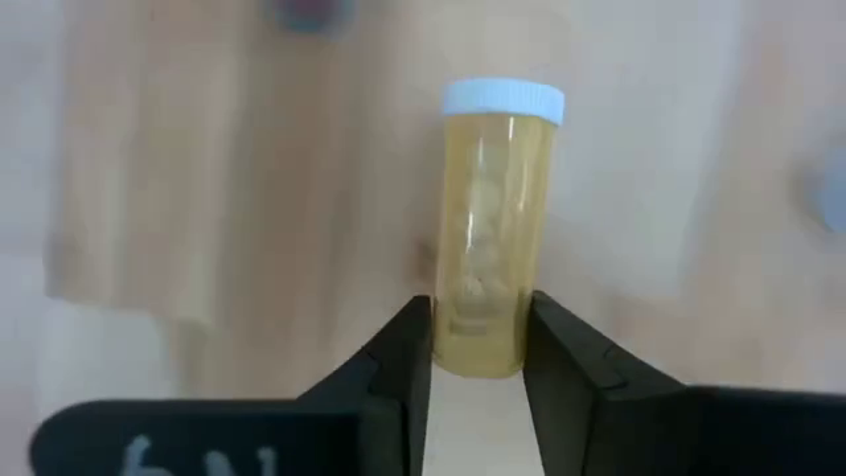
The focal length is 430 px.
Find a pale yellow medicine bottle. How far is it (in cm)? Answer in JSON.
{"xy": [504, 113], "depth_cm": 8.4}
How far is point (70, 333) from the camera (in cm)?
11.7
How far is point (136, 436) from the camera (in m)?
0.035
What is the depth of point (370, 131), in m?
0.112
